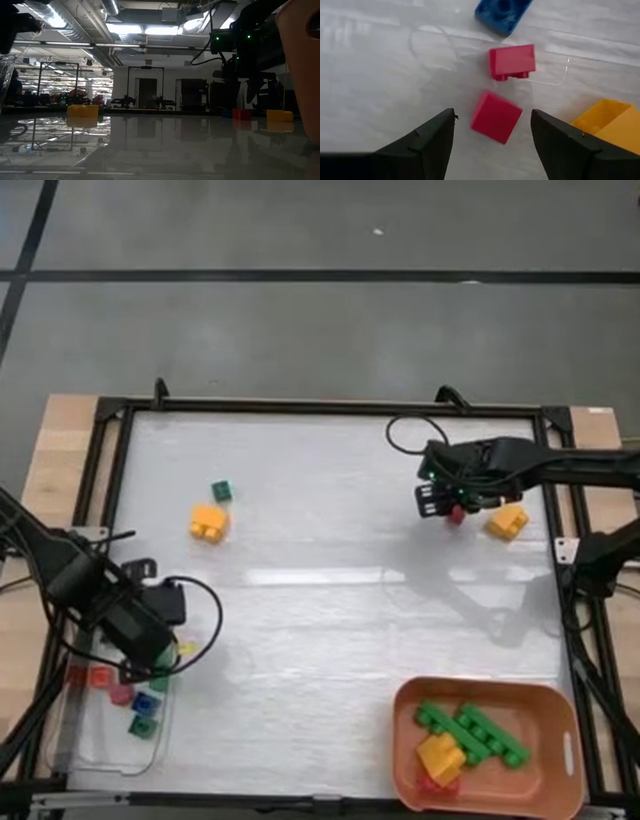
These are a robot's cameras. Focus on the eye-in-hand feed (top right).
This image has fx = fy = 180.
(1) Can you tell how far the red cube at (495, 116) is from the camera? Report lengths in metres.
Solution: 0.133 metres
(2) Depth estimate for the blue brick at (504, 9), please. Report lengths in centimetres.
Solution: 13.6 centimetres
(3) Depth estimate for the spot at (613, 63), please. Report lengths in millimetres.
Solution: 162 millimetres
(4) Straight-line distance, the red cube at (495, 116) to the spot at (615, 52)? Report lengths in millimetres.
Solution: 126 millimetres
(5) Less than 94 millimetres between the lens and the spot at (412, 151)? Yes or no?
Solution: yes
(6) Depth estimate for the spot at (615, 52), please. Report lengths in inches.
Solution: 6.3 inches
